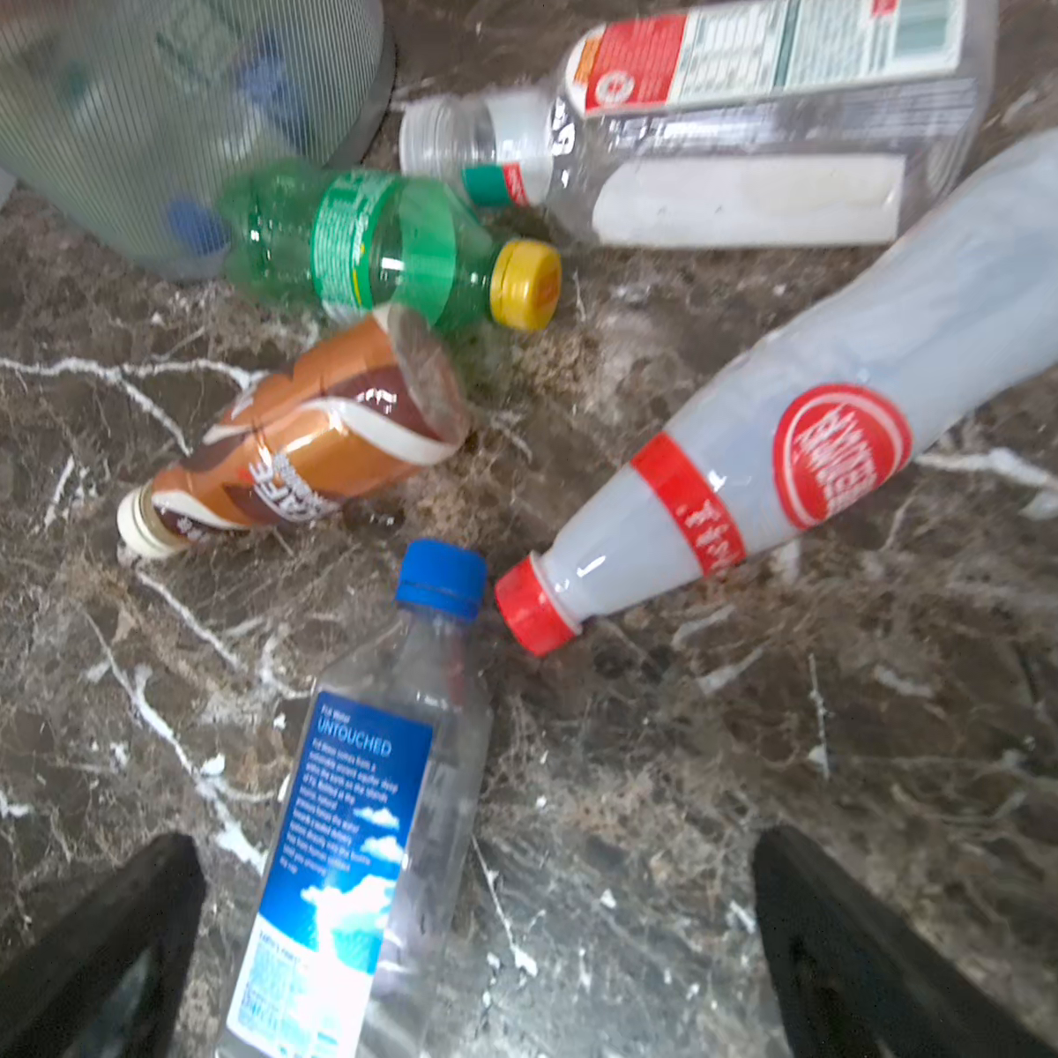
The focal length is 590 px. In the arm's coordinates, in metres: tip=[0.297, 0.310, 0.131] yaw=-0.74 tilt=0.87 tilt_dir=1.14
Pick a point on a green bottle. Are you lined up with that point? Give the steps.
Green bottle: at (351, 240)
Spot straight below the gripper: (595, 811)
Gap right in the image ≈ -0.071 m
Gap up in the image ≈ 0.191 m
Image right, in the arm's axes = (cos(yaw), sin(yaw)) = (cos(-0.74), sin(-0.74)) = (0.738, -0.674)
Image up, in the arm's axes = (-sin(yaw), cos(yaw)) = (0.674, 0.738)
Move = gap right * image right + gap up * image up = -0.071 * (0.738, -0.674) + 0.191 * (0.674, 0.738) = (0.076, 0.189) m
Target = tip + move = (0.297, 0.310) + (0.076, 0.189) = (0.373, 0.499) m
Length of the move = sqrt(0.076^2 + 0.189^2) = 0.204 m
Lined up (within 0.02 m)? 0.204 >= 0.02, so no
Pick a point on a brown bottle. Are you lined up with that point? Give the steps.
Brown bottle: at (339, 424)
Spot straight below the gripper: (595, 811)
Gap right in the image ≈ -0.072 m
Gap up in the image ≈ 0.117 m
Image right, in the arm's axes = (cos(yaw), sin(yaw)) = (cos(-0.74), sin(-0.74)) = (0.738, -0.674)
Image up, in the arm's axes = (-sin(yaw), cos(yaw)) = (0.674, 0.738)
Move = gap right * image right + gap up * image up = -0.072 * (0.738, -0.674) + 0.117 * (0.674, 0.738) = (0.026, 0.135) m
Target = tip + move = (0.297, 0.310) + (0.026, 0.135) = (0.323, 0.445) m
Length of the move = sqrt(0.026^2 + 0.135^2) = 0.137 m
Lined up (within 0.02 m)? 0.137 >= 0.02, so no
